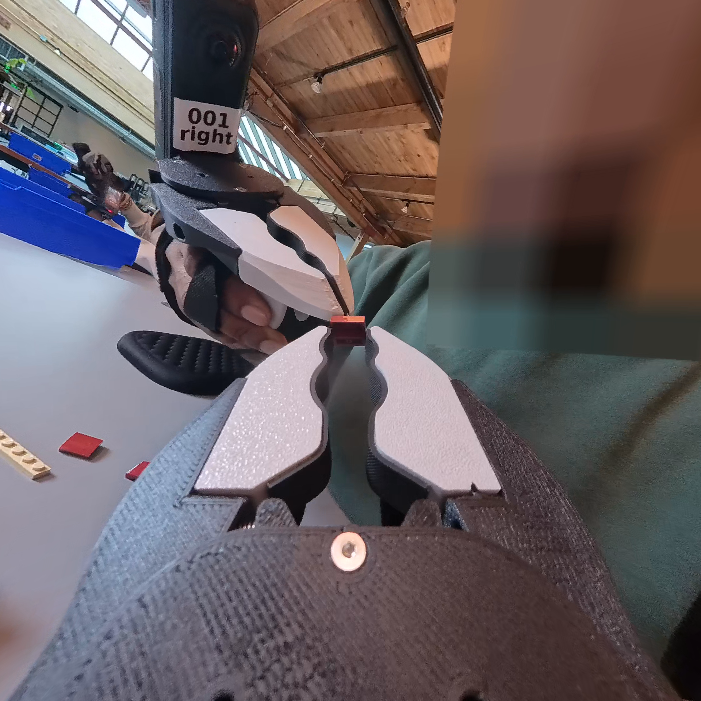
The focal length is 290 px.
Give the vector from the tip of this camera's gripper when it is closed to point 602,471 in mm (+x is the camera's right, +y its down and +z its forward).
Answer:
(164, 88, 47)

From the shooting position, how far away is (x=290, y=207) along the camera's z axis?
186mm

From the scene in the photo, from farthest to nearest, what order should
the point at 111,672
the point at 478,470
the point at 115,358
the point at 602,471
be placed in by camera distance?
the point at 115,358 > the point at 602,471 > the point at 478,470 > the point at 111,672

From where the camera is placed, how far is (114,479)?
0.184 metres

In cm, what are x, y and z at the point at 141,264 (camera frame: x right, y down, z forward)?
(-59.9, -24.5, 84.3)

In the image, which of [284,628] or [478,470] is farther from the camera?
[478,470]

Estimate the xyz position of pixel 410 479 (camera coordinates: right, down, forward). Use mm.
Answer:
(14, 29, 66)

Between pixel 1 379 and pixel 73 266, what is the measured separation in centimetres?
41.7

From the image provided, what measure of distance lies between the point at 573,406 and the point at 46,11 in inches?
308.51

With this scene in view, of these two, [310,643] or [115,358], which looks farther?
[115,358]

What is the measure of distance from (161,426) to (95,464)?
0.219 feet

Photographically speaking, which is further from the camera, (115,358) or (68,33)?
(68,33)

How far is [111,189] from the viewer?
0.847 meters

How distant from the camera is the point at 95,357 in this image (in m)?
0.294

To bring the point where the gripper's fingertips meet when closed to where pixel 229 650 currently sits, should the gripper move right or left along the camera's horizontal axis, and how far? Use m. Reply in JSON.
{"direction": "left", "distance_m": 0.016}

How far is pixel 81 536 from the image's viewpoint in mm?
146

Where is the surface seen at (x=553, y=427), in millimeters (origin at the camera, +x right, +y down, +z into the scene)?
(147, 56, 212)

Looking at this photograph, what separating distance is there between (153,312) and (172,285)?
0.387 meters

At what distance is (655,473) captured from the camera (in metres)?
0.183

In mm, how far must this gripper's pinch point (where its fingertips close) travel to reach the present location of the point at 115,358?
301

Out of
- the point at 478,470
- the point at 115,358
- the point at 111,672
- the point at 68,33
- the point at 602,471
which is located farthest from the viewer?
the point at 68,33

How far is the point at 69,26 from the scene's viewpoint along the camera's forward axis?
14.358 feet

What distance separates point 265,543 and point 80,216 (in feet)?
2.804

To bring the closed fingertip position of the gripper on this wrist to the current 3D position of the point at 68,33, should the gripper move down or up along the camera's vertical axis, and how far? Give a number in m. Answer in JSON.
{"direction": "up", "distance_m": 4.725}

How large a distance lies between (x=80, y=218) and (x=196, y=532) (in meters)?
0.845

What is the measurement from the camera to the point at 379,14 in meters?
2.654

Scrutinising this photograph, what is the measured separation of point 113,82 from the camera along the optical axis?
4.820 m
